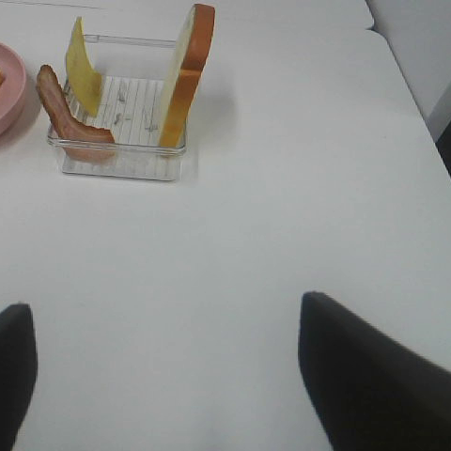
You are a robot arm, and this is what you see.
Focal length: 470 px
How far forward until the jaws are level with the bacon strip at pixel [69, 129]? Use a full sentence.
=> The approach depth from the fingertips to the bacon strip at pixel [69, 129] is about 14.1 inches.
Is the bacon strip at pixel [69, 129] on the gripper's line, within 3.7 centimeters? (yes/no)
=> no
